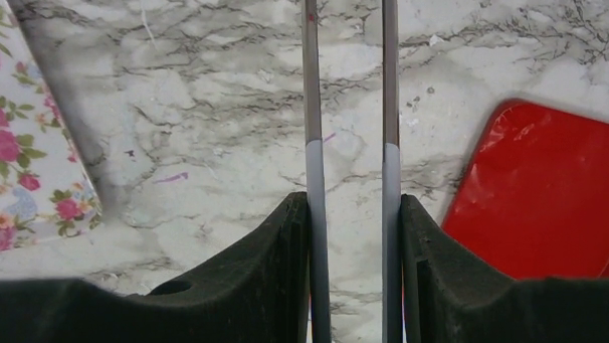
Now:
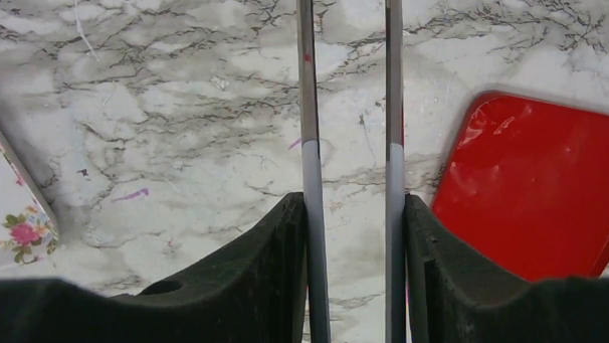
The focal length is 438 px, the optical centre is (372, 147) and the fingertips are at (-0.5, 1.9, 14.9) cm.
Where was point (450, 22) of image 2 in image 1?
[481, 32]
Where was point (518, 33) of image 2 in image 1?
[542, 46]
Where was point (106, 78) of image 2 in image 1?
[161, 65]
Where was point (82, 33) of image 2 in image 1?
[145, 22]
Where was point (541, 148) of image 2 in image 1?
[557, 155]
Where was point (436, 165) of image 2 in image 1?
[459, 166]
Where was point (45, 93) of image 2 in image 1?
[105, 75]
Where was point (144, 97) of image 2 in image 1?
[194, 84]
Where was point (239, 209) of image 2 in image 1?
[271, 198]
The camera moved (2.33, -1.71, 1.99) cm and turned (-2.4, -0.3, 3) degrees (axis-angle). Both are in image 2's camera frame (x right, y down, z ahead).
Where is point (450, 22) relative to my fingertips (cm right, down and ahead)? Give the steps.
Same point in image 1: (481, 32)
Lens distortion: small
Corrected for the turn = (481, 32) rotated by (2.4, 0.3, -3) degrees = (478, 6)
Parallax in x = 478 - 450 = 28 px
Pixels from centre = 478 - 372 = 106 px
Depth = (focal length · move right - pixels from centre · move ahead) / parallax = (438 · 2.33 - 106 · 1.99) / 28 = (1020.54 - 210.94) / 28 = 809.6 / 28 = 28.9 cm
Right of the camera = (x - centre x) · depth / focal length = (450 - 372) · 28.9 / 438 = 5.1 cm
Down from the camera = (y - centre y) · depth / focal length = (22 - 147) · 28.9 / 438 = -8.2 cm
Offset = (right, down, depth) - fingertips = (5.1, -8.2, 28.9) - (-0.5, 1.9, 14.9) = (5.6, -10.1, 14.0) cm
Between the fingers? no
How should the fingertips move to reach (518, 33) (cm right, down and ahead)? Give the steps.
Same point in image 1: (542, 46)
Lens distortion: small
Corrected for the turn = (542, 46) rotated by (2.4, 0.3, -3) degrees = (540, 17)
Parallax in x = 540 - 518 = 22 px
Pixels from centre = 540 - 372 = 168 px
Depth = (focal length · move right - pixels from centre · move ahead) / parallax = (438 · 2.33 - 168 · 1.99) / 22 = (1020.54 - 334.32) / 22 = 686.22 / 22 = 31.2 cm
Right of the camera = (x - centre x) · depth / focal length = (518 - 372) · 31.2 / 438 = 10.4 cm
Down from the camera = (y - centre y) · depth / focal length = (33 - 147) · 31.2 / 438 = -8.1 cm
Offset = (right, down, depth) - fingertips = (10.4, -8.1, 31.2) - (-0.5, 1.9, 14.9) = (10.9, -10.0, 16.3) cm
Between the fingers? no
